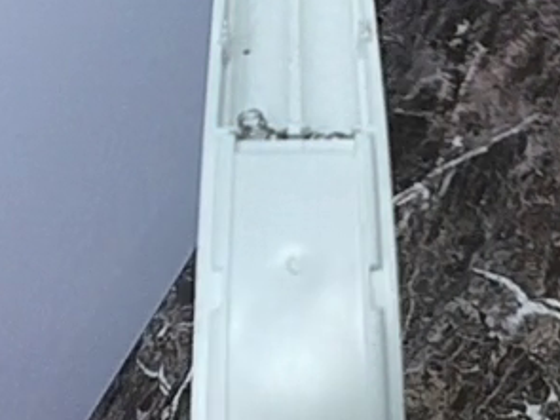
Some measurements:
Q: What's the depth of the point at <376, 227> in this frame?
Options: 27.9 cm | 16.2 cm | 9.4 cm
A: 9.4 cm
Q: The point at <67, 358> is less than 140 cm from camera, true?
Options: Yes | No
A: Yes
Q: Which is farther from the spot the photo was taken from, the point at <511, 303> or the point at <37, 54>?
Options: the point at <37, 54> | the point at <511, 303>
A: the point at <37, 54>
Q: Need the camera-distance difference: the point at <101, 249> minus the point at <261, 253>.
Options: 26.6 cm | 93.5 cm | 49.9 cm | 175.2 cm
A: 49.9 cm
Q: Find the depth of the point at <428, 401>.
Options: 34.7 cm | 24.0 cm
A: 34.7 cm
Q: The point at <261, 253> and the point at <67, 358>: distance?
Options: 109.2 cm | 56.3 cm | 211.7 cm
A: 56.3 cm
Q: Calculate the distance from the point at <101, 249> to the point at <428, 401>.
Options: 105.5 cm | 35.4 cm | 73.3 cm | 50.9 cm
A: 35.4 cm
